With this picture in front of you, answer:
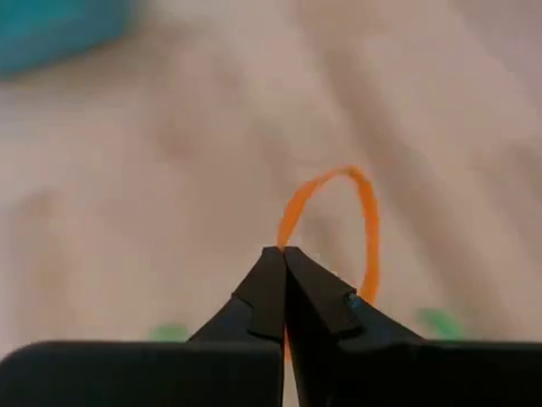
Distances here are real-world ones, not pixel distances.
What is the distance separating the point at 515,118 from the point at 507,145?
17 mm

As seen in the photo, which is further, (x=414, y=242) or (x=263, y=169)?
(x=263, y=169)

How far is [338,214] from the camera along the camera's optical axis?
0.200 m

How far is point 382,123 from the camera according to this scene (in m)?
0.212

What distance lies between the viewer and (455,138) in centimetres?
20.4

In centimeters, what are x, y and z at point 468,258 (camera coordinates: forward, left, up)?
(18.6, -9.8, -2.7)

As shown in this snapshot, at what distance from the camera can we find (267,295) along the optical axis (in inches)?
2.92

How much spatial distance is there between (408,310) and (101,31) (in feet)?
0.839

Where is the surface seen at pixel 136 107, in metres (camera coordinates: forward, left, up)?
(0.235, 0.089, 0.063)

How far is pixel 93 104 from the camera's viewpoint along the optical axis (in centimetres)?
24.0

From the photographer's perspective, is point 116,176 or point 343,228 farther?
point 116,176

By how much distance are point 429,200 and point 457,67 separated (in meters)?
0.083

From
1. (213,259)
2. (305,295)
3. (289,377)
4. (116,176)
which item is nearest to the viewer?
(305,295)

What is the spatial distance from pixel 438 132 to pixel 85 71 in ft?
0.763

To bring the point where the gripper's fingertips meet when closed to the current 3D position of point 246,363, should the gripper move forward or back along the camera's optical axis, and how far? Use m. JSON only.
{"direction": "back", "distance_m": 0.075}

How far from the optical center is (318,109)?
219 mm

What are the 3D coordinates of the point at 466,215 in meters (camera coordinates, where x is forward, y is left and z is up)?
(0.192, -0.100, -0.006)

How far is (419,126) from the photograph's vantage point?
20.9 cm

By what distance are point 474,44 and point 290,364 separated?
0.679 ft

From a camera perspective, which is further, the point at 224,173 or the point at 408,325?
the point at 224,173

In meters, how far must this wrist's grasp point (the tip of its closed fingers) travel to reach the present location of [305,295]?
0.032

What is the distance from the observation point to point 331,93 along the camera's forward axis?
0.221 metres

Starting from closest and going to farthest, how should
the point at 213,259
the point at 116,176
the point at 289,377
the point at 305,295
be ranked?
the point at 305,295 < the point at 289,377 < the point at 213,259 < the point at 116,176

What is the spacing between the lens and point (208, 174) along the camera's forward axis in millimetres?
216

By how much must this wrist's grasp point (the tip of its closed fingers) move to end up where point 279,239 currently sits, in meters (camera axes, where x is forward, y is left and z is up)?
(0.079, 0.000, 0.002)

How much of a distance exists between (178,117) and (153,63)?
0.047 metres

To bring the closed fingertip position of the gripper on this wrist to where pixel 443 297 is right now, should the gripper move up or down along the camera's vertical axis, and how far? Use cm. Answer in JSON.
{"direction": "down", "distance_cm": 2.6}
